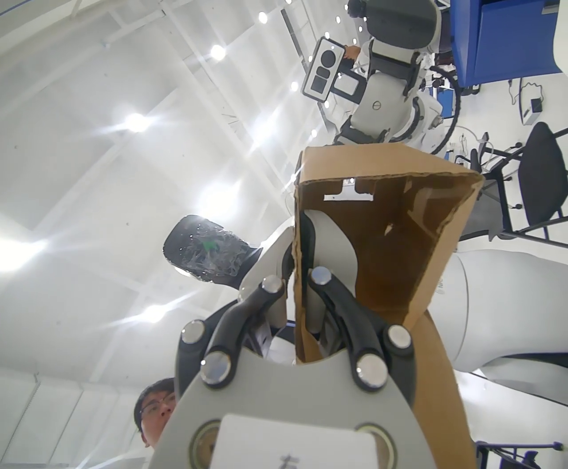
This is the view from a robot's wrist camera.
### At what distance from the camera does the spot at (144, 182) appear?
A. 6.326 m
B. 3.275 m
B

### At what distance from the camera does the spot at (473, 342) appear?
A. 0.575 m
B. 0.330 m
B

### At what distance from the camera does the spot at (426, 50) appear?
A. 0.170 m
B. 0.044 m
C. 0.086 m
A

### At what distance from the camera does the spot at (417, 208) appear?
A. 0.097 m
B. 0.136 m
B

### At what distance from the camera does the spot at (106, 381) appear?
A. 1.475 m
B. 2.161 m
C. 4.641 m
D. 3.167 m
D

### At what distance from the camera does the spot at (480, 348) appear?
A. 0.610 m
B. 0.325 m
B

